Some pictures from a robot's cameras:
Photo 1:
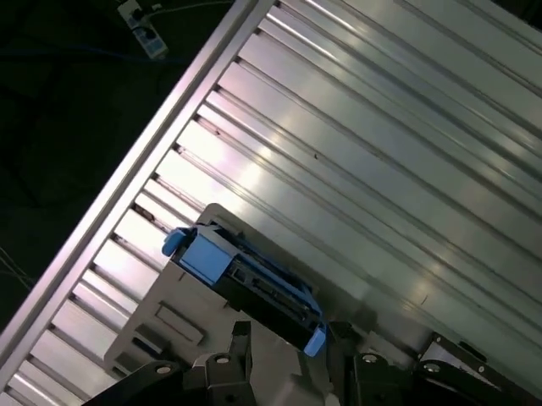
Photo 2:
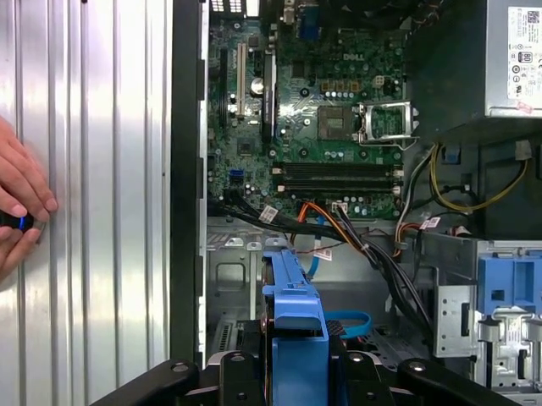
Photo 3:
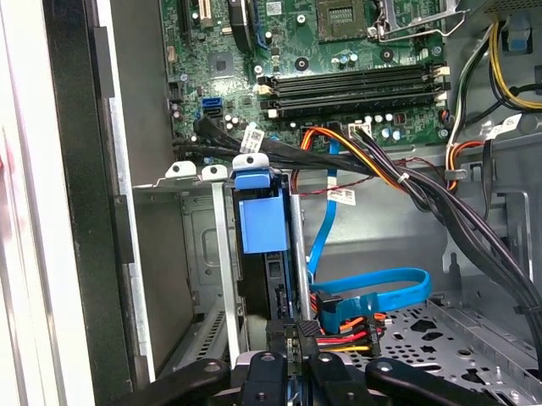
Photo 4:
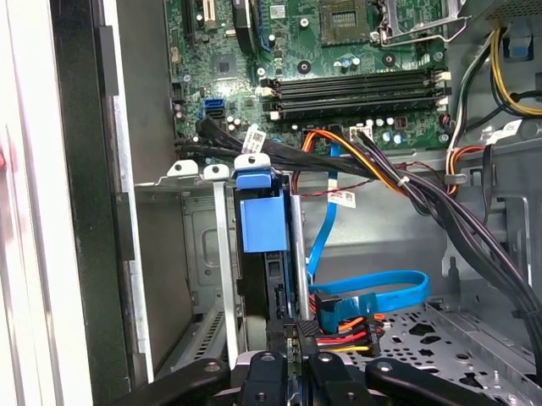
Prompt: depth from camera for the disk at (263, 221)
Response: 16.4 centimeters.

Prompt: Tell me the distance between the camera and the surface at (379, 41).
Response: 29.6 centimeters.

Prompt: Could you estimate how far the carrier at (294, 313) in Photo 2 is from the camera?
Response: 12.9 centimeters.

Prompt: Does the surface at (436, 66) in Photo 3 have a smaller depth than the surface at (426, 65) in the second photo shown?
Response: Yes.

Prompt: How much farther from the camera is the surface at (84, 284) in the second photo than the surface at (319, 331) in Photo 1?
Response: 22.5 centimeters.

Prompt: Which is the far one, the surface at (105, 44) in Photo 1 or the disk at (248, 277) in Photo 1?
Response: The surface at (105, 44) in Photo 1.

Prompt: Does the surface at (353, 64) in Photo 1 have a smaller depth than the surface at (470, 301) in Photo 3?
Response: No.

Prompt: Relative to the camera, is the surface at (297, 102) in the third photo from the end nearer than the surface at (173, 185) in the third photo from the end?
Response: No.

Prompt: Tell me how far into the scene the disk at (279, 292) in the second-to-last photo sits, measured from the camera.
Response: 17.1 centimeters.

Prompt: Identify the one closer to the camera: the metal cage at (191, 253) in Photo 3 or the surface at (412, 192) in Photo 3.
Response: The surface at (412, 192) in Photo 3.

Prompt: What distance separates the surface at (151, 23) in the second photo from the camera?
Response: 42.4 centimeters.

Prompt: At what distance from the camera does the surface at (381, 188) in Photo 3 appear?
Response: 31.9 centimeters.

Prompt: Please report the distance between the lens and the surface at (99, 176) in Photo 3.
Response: 14.8 centimeters.

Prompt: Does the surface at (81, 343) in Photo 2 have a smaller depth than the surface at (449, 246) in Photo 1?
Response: No.

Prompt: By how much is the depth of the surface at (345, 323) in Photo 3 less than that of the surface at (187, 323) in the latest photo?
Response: 11.5 centimeters.

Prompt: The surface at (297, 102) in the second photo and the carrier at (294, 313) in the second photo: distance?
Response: 33.2 centimeters.

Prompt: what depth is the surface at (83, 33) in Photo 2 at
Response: 42.0 centimeters.

